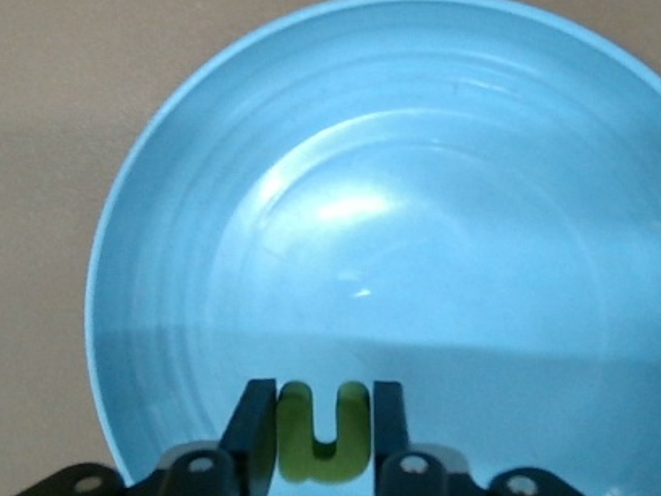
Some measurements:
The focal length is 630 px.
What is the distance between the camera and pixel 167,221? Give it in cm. 20.4 centimeters
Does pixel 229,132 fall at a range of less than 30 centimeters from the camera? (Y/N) Y
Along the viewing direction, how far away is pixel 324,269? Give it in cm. 20.4 centimeters
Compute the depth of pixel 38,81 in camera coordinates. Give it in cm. 22.6 centimeters
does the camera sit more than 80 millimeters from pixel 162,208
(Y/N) Y
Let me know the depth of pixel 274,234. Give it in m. 0.206 meters
